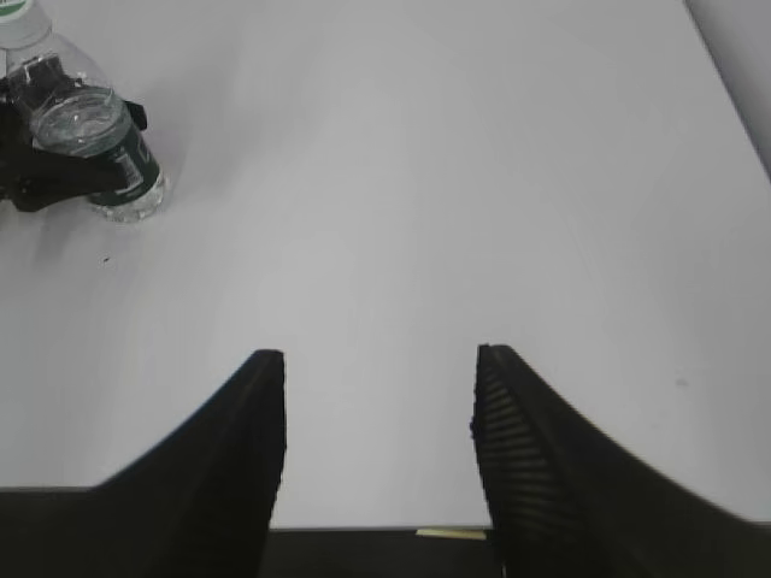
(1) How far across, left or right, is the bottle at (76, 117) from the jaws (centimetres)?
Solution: 19.8 centimetres left
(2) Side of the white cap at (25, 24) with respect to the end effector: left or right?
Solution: left
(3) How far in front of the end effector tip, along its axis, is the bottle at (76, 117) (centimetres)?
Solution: about 30.8 centimetres
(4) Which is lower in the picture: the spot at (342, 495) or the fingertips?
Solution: the spot at (342, 495)
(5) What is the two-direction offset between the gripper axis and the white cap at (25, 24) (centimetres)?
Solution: 21.7 centimetres left, 5.7 centimetres up
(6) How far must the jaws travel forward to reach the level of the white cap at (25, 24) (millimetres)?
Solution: about 308 millimetres
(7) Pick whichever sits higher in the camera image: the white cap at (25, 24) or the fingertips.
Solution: the white cap at (25, 24)
